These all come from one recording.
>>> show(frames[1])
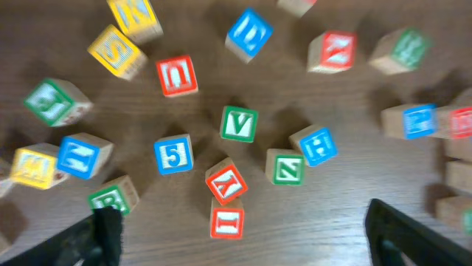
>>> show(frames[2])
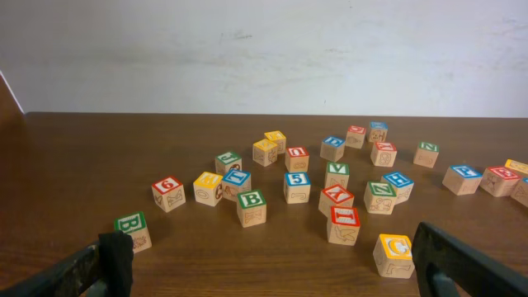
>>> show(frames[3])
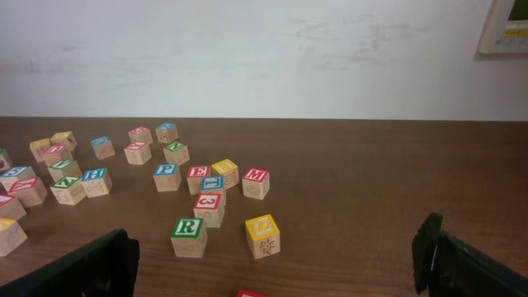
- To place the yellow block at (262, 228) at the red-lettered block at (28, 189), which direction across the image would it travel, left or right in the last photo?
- left
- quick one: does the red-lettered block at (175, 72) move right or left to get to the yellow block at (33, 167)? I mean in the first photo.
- left
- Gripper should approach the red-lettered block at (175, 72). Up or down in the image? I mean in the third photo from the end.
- up
